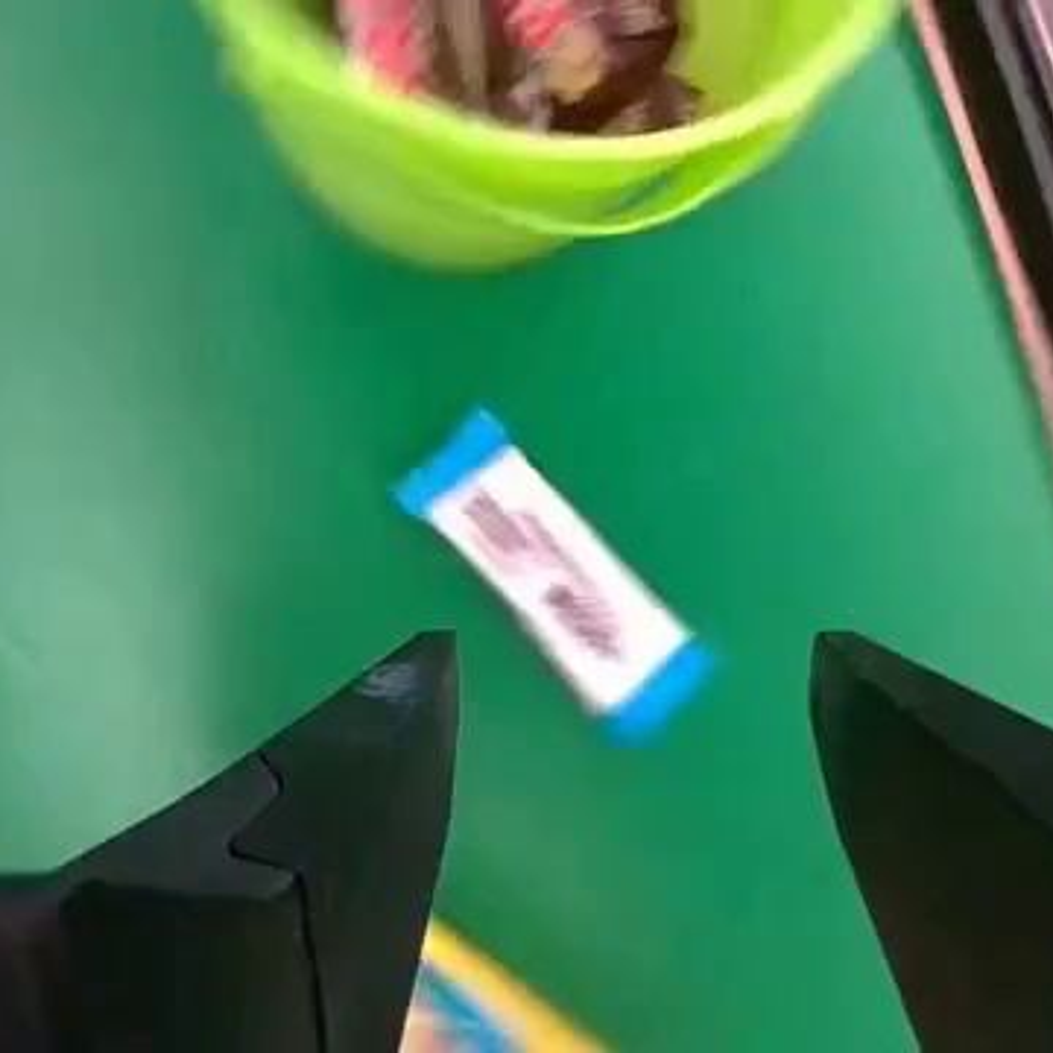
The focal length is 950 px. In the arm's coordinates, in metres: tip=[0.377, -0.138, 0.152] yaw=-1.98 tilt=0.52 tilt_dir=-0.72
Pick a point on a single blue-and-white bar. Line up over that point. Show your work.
Single blue-and-white bar: at (551, 574)
Spot straight below the gripper: (510, 664)
Gap right in the picture ≈ 0.009 m
Gap up in the picture ≈ 0.024 m
Picture right, in the arm's axes = (cos(yaw), sin(yaw)) = (cos(-1.98), sin(-1.98)) = (-0.398, -0.917)
Picture up, in the arm's axes = (-sin(yaw), cos(yaw)) = (0.917, -0.398)
Move = gap right × picture right + gap up × picture up = 0.009 × (-0.398, -0.917) + 0.024 × (0.917, -0.398) = (0.018, -0.018) m
Target = tip + move = (0.377, -0.138) + (0.018, -0.018) = (0.395, -0.156) m
Distance to move = √(0.018² + (-0.018)²) = 0.025 m
Lined up before the move (within 0.02 m)? 0.025 ≥ 0.02, so no
